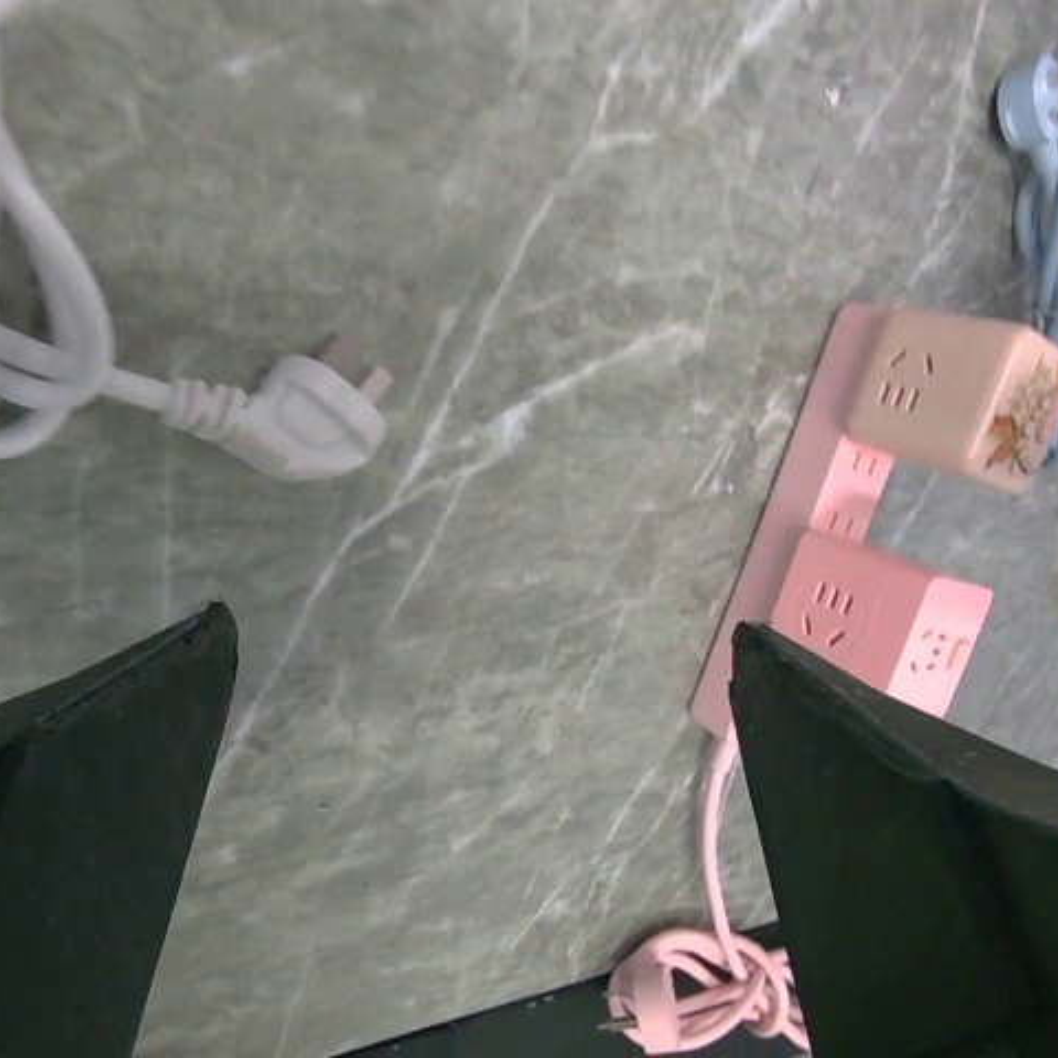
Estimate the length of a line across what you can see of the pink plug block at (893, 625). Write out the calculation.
Actual size ≈ 7.7 cm
Edge pixels: (783, 584), (969, 654)
Size in pixels = √((969 - 783)² + (654 - 584)²) = 199 px
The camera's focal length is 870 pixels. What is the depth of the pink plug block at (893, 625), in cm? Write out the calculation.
Distance from the camera = focal length × actual size / size in pixels = 870 × 7.7 / 199 = 33.7 cm
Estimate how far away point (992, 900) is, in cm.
6.8
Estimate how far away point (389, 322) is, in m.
0.26
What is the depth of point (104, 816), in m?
0.10
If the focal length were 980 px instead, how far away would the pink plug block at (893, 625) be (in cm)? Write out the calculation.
Distance from the camera = focal length × actual size / size in pixels = 980 × 7.7 / 199 = 37.9 cm
